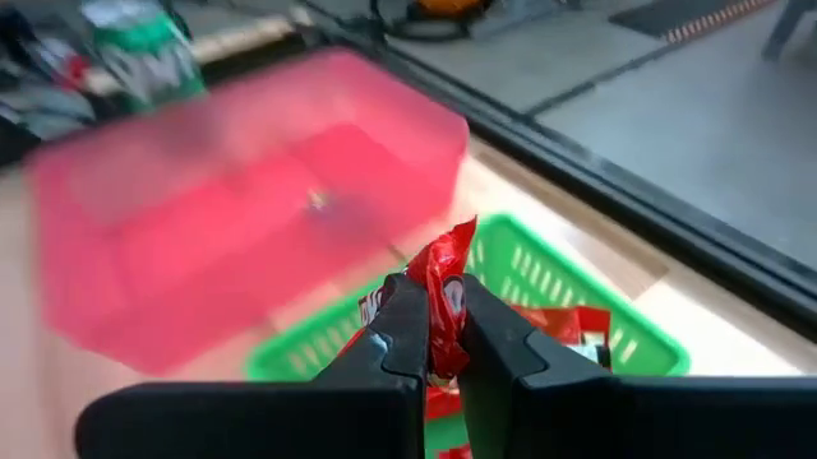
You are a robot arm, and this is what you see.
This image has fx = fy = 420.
(1) Not the length, the width: how wide is the pink bin? (in meters) Reply in plain English.
Solution: About 0.250 m across.
(2) What's the distance from my viewpoint to the pink bin? (in meters) Reply in plain English.
Solution: Close to 0.341 m.
(3) Determine the distance from the green basket located at (517, 265) to the pink bin located at (213, 203). (in meters) Reply in plain English.
Solution: About 0.250 m apart.
